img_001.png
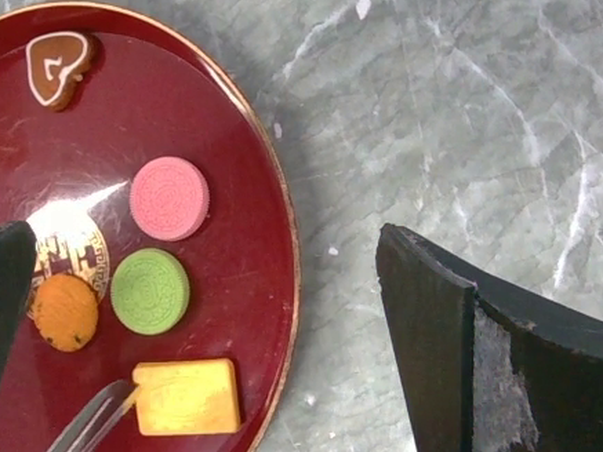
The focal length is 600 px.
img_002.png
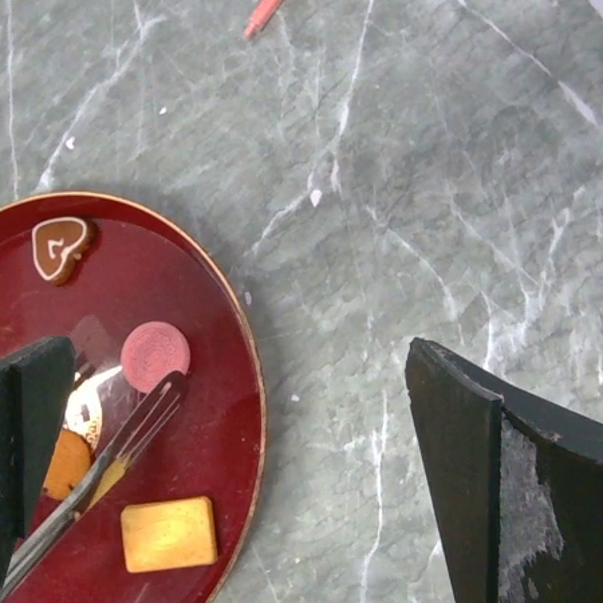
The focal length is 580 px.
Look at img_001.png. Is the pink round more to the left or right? left
